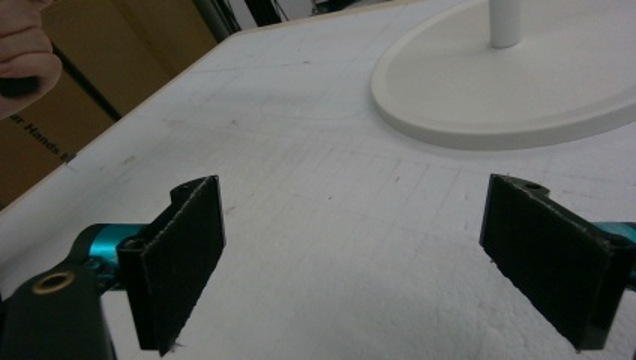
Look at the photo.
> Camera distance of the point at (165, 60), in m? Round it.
around 1.67m
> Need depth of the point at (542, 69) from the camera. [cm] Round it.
around 20cm
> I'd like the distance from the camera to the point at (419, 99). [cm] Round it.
around 23cm
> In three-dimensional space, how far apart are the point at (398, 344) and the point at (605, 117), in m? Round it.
around 0.15m
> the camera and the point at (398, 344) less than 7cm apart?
no
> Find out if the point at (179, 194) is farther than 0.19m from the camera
no
